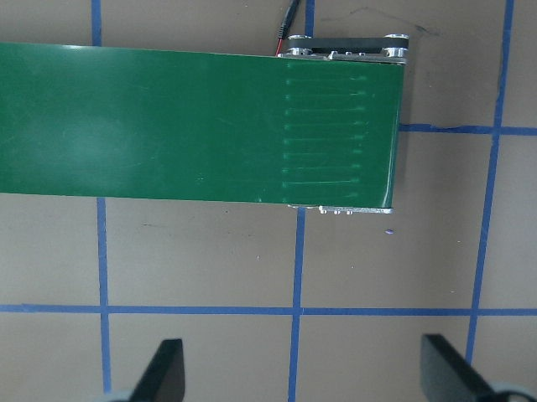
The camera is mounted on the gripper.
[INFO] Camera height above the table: 47.4 centimeters
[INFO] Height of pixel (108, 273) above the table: 0.0 centimeters
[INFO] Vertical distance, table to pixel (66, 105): 6.7 centimeters
